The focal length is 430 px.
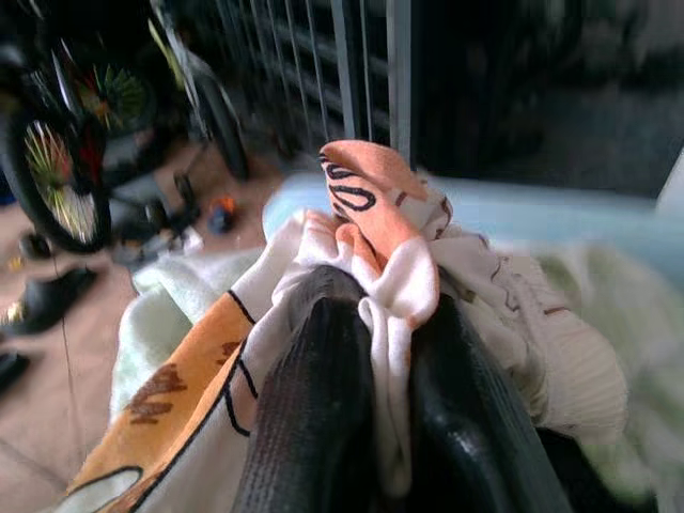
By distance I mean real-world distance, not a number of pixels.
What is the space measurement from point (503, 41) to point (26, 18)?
129.3 cm

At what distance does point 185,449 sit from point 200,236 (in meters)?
1.248

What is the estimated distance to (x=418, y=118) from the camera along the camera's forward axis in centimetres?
99.8

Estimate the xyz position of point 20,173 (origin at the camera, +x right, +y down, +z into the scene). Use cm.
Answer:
(-74.5, -17.8, 100.2)

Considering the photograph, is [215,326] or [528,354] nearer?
[528,354]

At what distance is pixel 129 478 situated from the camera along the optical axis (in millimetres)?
92

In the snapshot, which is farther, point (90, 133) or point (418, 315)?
point (90, 133)

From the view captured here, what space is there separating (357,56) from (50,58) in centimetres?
84.6

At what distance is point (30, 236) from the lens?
1242 mm

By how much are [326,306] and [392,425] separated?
2.0cm

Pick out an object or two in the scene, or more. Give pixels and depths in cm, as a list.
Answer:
- orange-printed cloth (370, 229): 9.0 cm

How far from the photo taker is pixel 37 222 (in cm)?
103.7

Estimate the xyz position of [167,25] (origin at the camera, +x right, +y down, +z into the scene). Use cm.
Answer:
(-52.6, -67.9, 129.9)

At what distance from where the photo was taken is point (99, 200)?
1.275 metres

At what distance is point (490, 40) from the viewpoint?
3.369 feet

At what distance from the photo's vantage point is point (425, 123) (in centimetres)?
104.9

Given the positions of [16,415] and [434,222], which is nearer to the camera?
[434,222]

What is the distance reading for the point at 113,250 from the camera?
1.259 metres
